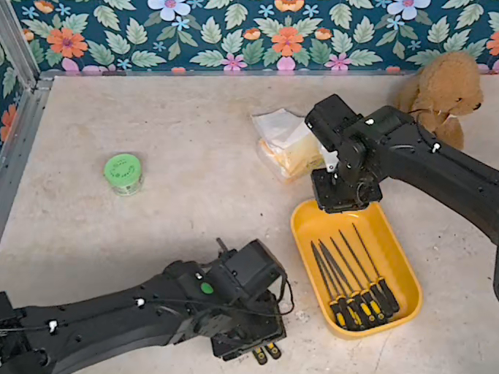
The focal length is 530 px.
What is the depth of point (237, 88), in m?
1.213
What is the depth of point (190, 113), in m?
1.166
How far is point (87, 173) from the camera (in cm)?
106.3
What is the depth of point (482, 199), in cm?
54.7
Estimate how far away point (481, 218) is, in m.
0.554
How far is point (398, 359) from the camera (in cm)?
84.4
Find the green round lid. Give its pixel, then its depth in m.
(123, 172), 1.005 m
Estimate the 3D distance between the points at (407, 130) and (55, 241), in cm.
67.3
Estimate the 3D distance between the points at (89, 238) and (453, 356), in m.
0.649
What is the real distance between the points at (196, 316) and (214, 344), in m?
0.196
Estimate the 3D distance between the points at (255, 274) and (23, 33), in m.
0.824
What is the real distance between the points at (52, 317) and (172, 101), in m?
0.732
